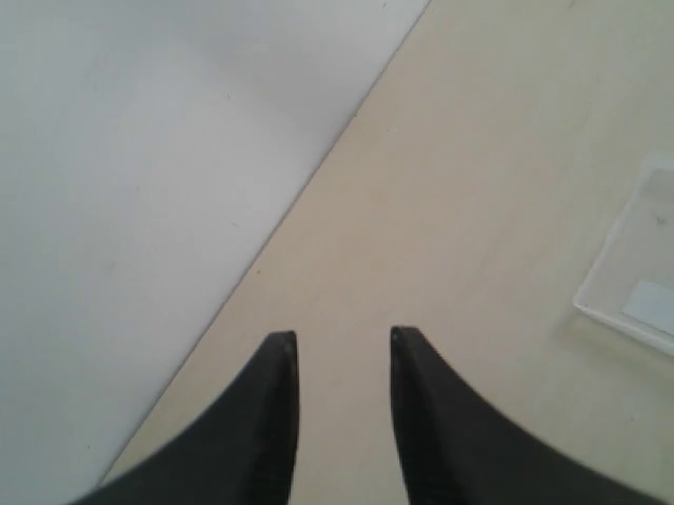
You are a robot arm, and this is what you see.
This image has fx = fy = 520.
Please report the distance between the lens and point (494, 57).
About 460 mm from the camera.
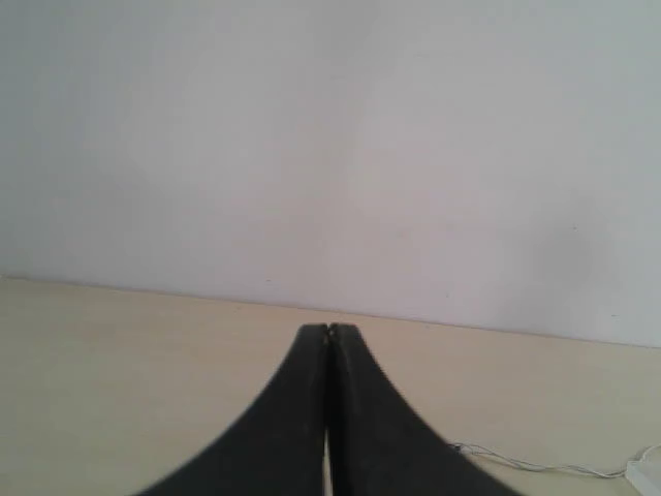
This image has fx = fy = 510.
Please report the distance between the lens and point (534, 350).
About 689 mm from the camera.
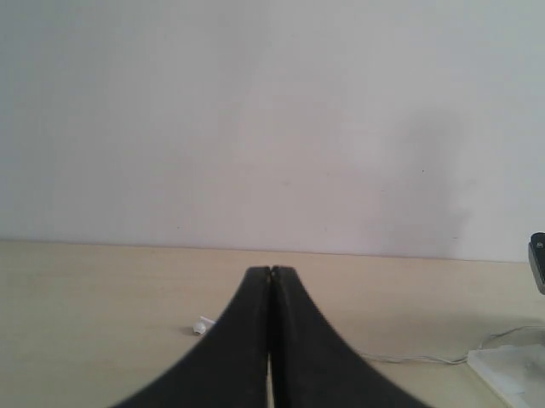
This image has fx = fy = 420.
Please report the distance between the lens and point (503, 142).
About 724 mm from the camera.
